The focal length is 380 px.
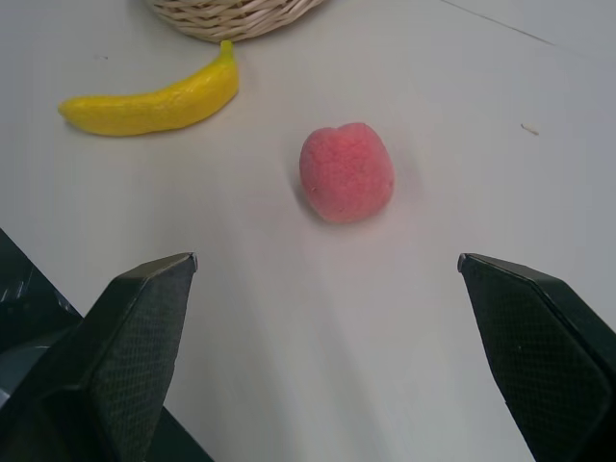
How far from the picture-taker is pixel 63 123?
31.9 centimetres

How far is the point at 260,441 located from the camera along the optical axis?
0.201 metres

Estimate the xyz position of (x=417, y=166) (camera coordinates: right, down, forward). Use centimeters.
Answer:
(8.1, -4.5, 26.6)

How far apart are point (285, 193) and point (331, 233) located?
4.6cm

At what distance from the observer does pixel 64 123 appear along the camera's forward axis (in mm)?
319

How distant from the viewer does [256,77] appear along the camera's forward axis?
32.1 centimetres

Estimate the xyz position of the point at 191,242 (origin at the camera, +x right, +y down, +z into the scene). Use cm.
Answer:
(-7.7, 0.8, 26.3)

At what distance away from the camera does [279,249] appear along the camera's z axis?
25.4cm

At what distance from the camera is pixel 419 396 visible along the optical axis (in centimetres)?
20.4

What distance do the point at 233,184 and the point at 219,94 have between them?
74 millimetres

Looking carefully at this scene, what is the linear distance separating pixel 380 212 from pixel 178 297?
18.8 centimetres

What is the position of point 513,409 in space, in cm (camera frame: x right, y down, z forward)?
(4.3, 3.7, 7.7)

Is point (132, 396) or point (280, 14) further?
point (280, 14)

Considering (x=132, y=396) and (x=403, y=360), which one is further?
(x=403, y=360)

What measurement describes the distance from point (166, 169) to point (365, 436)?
0.743 feet

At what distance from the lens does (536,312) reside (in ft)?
0.229

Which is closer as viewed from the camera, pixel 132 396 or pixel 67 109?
pixel 132 396

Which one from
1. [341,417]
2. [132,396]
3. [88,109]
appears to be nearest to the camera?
[132,396]

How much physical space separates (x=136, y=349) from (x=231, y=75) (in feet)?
0.885

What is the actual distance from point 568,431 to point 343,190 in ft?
0.543

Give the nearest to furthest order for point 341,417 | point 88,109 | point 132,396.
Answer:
point 132,396
point 341,417
point 88,109

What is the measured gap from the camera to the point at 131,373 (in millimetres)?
65

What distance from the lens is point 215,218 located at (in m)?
0.269
